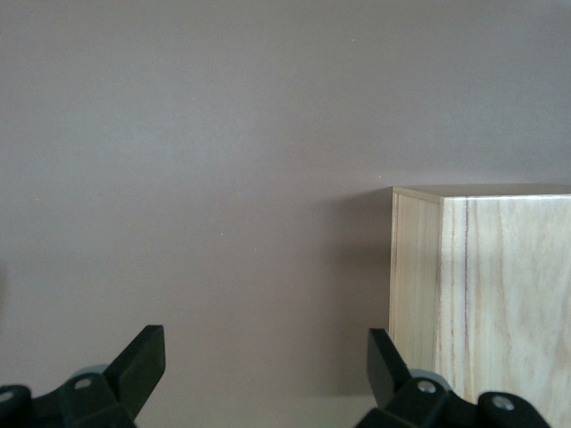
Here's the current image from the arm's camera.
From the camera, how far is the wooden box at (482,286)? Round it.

approx. 17 in

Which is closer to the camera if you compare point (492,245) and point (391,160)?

point (492,245)

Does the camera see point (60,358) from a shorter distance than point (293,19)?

no

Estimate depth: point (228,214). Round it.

approx. 25 in

